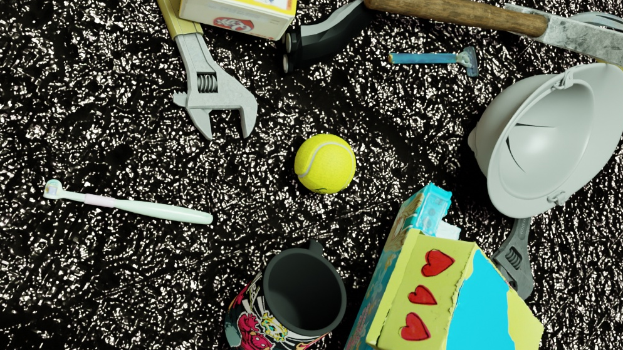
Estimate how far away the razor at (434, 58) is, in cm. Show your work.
Edge pixels: (390, 62), (475, 55)
Physical size across the line of sight: about 11.2 cm
Apparent size = sqrt((475 - 390)^2 + (62 - 55)^2) = 85 px
Focal length: about 580 px
Depth = focal length * physical size / apparent size = 580 * 11.2 / 85 = 76.4 cm
